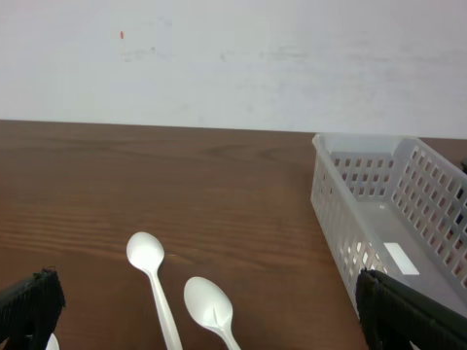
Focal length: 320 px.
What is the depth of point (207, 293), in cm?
28.8
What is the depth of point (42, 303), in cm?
8.7
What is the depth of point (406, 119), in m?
0.577
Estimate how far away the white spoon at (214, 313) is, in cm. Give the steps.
Actual size ≈ 3.2 cm
Endpoints: (202, 326), (228, 300)
Size in the image = √((228 − 202)² + (326 − 300)²) = 37 px
Depth = focal length × actual size / size in the image = 320 × 3.2 / 37 = 27.7 cm
